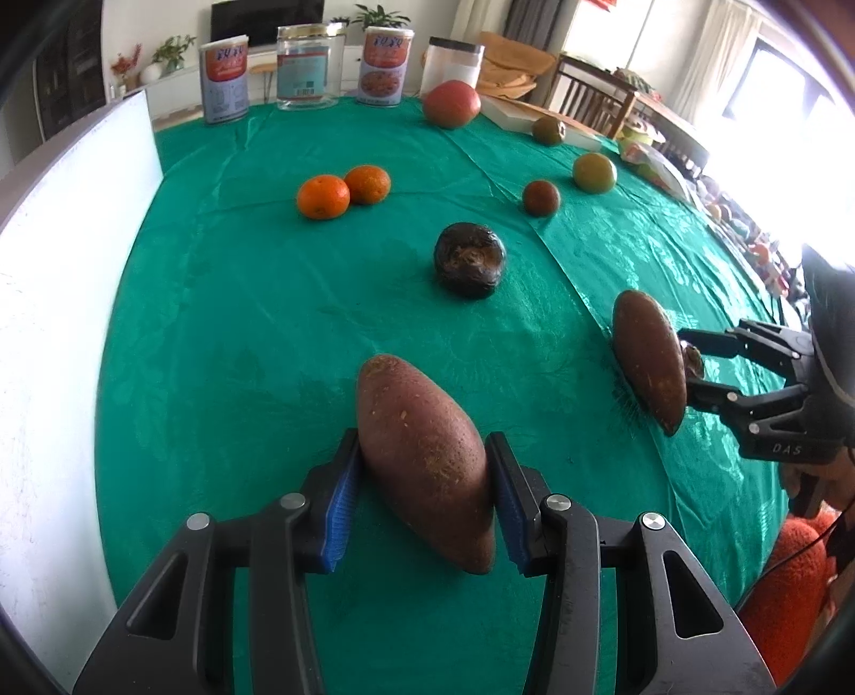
Test: the sweet potato width greater than 2 centimetres?

yes

Tell me how far into the scene the sweet potato sits, measured from the camera. A rough figure will do.

9 centimetres

